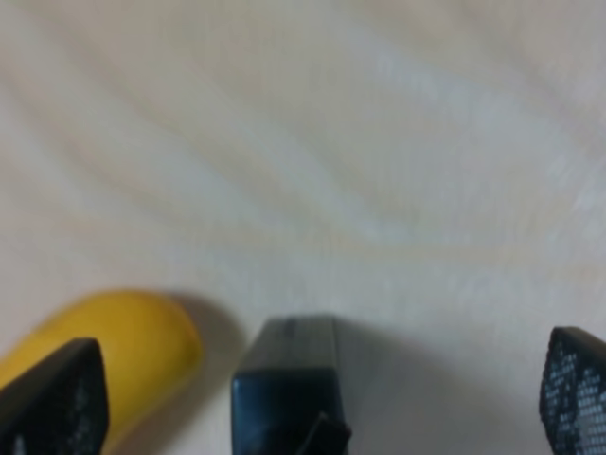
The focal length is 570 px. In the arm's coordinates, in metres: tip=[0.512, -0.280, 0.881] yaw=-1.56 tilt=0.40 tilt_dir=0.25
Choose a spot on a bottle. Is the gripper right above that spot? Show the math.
Bottle: pixel (287, 378)
Where the gripper would land: (341, 293)
Error right in the image ≈ -0.012 m
Error up in the image ≈ -0.011 m
Image right, in the arm's axes = (cos(yaw), sin(yaw)) = (cos(-1.56), sin(-1.56)) = (0.011, -1.000)
Image up, in the arm's axes = (-sin(yaw), cos(yaw)) = (1.000, 0.011)
Move = error right * image right + error up * image up = -0.012 * (0.011, -1.000) + (-0.011) * (1.000, 0.011) = (-0.011, 0.012) m
Goal = tip + move = (0.512, -0.280) + (-0.011, 0.012) = (0.501, -0.268) m
Length of the move = sqrt((-0.011)^2 + 0.012^2) = 0.016 m
Lined up (within 0.02 m)? 0.016 < 0.02, so yes
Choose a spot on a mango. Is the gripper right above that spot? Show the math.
Mango: pixel (124, 351)
Where the gripper would land: (341, 293)
Error right in the image ≈ -0.090 m
Error up in the image ≈ -0.019 m
Image right, in the arm's axes = (cos(yaw), sin(yaw)) = (cos(-1.56), sin(-1.56)) = (0.011, -1.000)
Image up, in the arm's axes = (-sin(yaw), cos(yaw)) = (1.000, 0.011)
Move = error right * image right + error up * image up = -0.090 * (0.011, -1.000) + (-0.019) * (1.000, 0.011) = (-0.020, 0.090) m
Goal = tip + move = (0.512, -0.280) + (-0.020, 0.090) = (0.492, -0.190) m
Length of the move = sqrt((-0.020)^2 + 0.090^2) = 0.092 m
Lined up (within 0.02 m)? 0.092 >= 0.02, so no
